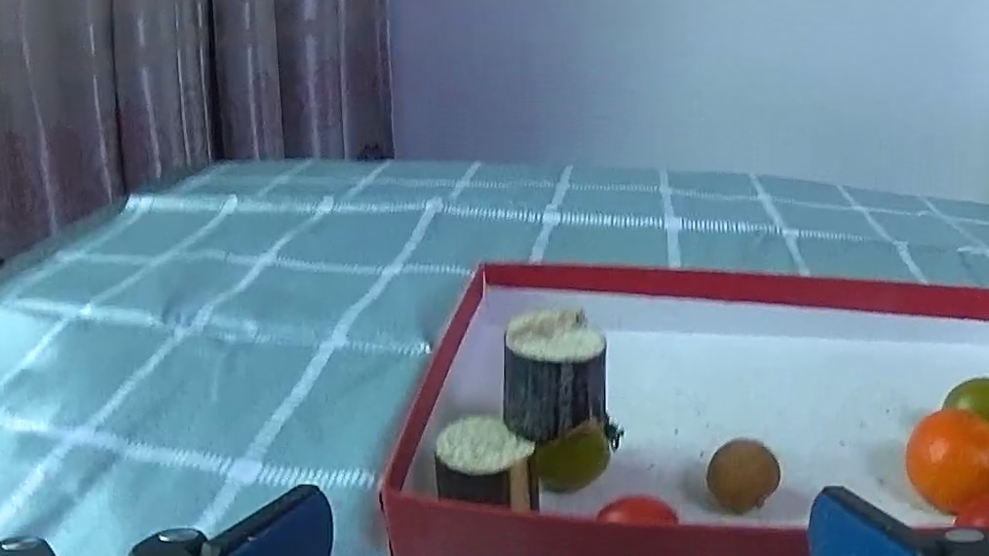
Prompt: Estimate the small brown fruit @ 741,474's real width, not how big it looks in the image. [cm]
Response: 2.6

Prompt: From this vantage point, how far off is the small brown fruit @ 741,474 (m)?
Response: 0.246

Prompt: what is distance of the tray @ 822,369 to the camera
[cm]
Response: 34.8

